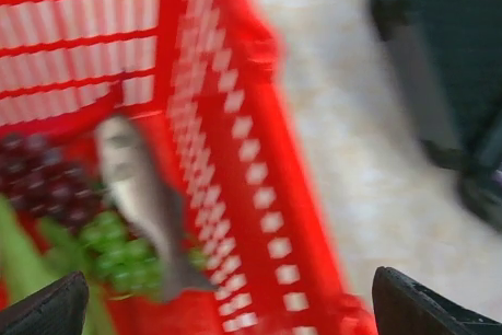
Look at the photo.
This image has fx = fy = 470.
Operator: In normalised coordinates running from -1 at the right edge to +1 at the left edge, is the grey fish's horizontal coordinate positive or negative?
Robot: positive
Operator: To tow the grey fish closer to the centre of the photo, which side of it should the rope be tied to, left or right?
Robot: right
